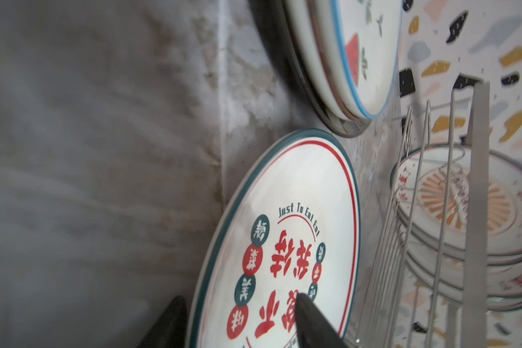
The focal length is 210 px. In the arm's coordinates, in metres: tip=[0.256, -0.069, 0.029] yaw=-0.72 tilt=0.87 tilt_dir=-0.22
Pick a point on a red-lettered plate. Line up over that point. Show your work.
Red-lettered plate: pixel (284, 220)
Where the gripper would land: (233, 300)
Gap right in the picture ≈ 0.049 m
Gap up in the picture ≈ 0.027 m
Picture right, in the arm's axes = (cos(yaw), sin(yaw)) = (cos(-0.72), sin(-0.72)) = (0.752, -0.659)
Picture up, in the arm's axes = (-sin(yaw), cos(yaw)) = (0.659, 0.752)
Move = gap right × picture right + gap up × picture up = 0.049 × (0.752, -0.659) + 0.027 × (0.659, 0.752) = (0.055, -0.012) m
Target = tip + move = (0.256, -0.069) + (0.055, -0.012) = (0.311, -0.081) m
Distance to move = √(0.055² + (-0.012)²) = 0.056 m
Lined up before moving (within 0.02 m)? 0.056 ≥ 0.02, so no
